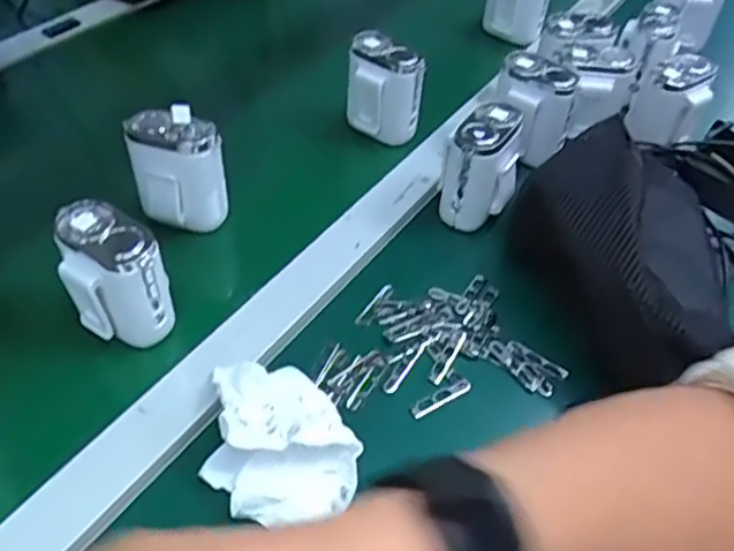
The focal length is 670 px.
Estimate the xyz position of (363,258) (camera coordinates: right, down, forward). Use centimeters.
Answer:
(-0.3, -1.3, 50.6)

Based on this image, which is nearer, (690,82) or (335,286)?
(335,286)

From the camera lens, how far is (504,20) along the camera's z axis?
0.758 meters

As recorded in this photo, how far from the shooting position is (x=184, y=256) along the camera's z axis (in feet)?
1.773

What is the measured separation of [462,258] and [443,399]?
0.151 metres

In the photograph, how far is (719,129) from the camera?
0.607 meters

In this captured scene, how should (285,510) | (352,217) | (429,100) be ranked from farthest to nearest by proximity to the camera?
(429,100) → (352,217) → (285,510)

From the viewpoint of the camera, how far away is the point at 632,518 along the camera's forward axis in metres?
0.265

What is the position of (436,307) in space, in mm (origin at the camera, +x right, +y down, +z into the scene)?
(50, 23, 482)

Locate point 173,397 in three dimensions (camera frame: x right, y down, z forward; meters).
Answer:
(-0.120, 0.075, 0.416)

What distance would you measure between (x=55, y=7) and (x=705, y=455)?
0.834 m

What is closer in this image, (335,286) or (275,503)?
(275,503)

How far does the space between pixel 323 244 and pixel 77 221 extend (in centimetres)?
17.5

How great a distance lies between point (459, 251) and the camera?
21.48 inches

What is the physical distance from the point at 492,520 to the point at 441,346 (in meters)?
0.246

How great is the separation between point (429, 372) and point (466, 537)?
0.783 feet

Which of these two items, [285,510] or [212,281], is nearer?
[285,510]

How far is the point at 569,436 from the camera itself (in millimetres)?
274

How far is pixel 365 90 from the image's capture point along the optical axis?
0.589m

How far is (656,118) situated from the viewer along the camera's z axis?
60.6 cm

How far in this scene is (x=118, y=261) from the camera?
400 millimetres

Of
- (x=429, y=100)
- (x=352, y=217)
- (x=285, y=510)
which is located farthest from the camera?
(x=429, y=100)

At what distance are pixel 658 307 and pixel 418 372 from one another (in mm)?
153
